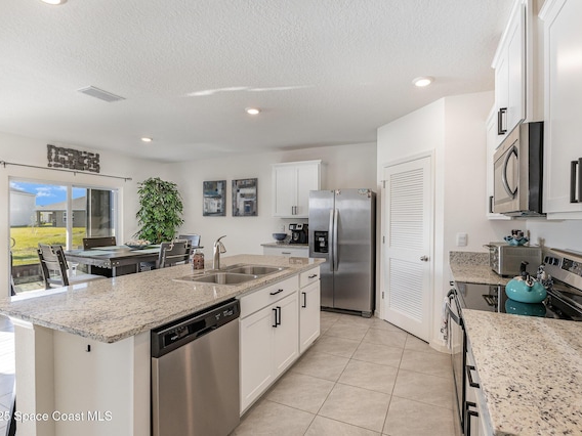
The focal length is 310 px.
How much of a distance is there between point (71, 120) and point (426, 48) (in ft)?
12.9

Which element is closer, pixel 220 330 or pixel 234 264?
pixel 220 330

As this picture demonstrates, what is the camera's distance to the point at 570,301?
1534 mm

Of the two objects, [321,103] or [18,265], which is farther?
[18,265]

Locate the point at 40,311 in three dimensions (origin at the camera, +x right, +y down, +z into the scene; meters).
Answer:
(-1.14, 0.43, 1.43)

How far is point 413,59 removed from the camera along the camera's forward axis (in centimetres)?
225

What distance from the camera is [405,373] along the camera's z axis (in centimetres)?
258

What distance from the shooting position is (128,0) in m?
1.69

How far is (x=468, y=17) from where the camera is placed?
5.81 ft

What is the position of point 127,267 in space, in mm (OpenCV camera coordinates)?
(-2094, 638, 4019)

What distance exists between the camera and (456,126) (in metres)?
2.91

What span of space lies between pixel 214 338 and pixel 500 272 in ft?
7.02

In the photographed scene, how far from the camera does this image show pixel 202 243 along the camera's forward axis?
6381 mm

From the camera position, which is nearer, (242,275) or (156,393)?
(156,393)

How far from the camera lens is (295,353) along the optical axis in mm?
2625

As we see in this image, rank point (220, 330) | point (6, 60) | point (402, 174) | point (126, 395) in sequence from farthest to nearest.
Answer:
point (402, 174)
point (6, 60)
point (220, 330)
point (126, 395)

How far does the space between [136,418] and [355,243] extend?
3.27 m

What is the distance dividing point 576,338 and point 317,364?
204 cm

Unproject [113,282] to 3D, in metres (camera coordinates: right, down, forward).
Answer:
(-1.16, 0.43, 2.05)

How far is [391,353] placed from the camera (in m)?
2.95

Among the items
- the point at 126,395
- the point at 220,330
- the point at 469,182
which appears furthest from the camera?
the point at 469,182

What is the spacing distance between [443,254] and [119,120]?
3931 millimetres

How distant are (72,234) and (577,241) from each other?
6357mm
